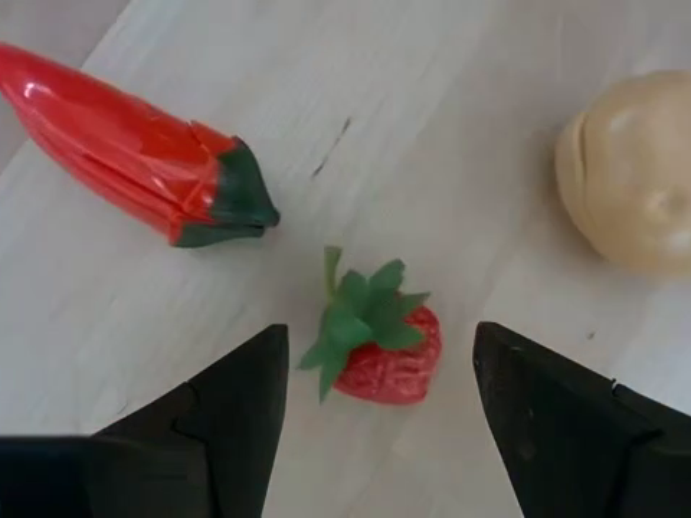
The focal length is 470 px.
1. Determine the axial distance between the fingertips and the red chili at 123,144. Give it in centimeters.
1.1 cm
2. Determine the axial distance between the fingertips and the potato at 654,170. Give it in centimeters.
2.0 cm
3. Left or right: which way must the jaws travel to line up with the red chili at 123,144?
Left
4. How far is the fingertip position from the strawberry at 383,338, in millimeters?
3 mm
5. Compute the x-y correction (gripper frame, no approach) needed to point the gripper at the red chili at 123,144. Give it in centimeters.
Left: 5.7 cm, up: 4.5 cm
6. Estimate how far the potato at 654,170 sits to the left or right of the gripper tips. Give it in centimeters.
Right: 7.1 cm
